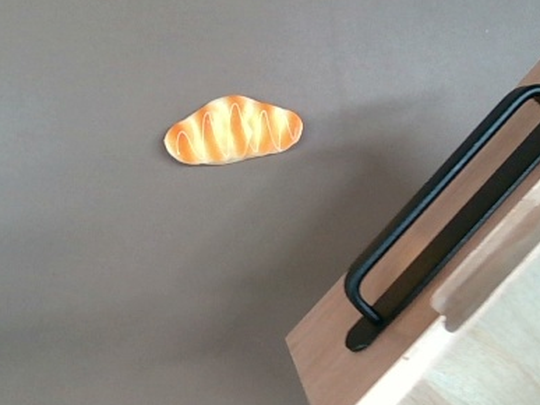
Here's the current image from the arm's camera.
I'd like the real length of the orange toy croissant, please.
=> ~13.6 cm
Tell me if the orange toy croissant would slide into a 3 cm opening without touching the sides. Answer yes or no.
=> No
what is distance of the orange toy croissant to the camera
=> ~53.4 cm
